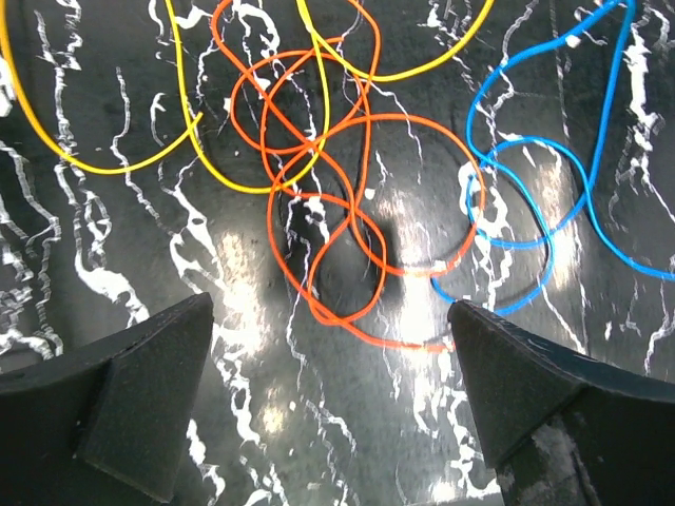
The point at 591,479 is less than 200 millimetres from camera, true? Yep.
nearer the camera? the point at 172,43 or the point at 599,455 The point at 599,455.
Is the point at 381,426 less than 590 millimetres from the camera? Yep.
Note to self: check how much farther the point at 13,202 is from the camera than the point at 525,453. 132 millimetres.
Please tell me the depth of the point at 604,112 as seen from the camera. 225 millimetres.
